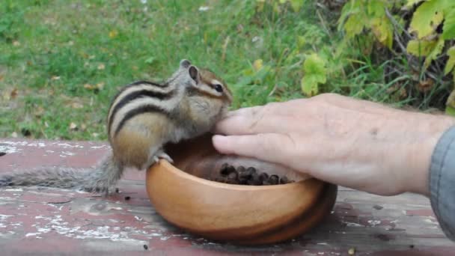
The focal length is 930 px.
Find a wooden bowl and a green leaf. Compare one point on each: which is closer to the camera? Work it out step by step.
Wooden bowl: pixel (234, 200), depth: about 73.1 cm
Green leaf: pixel (313, 75), depth: about 139.4 cm
Comparison: 73.1 < 139.4
Closer: wooden bowl
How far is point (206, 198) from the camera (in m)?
0.74
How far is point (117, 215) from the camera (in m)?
0.81
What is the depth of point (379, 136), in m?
0.73
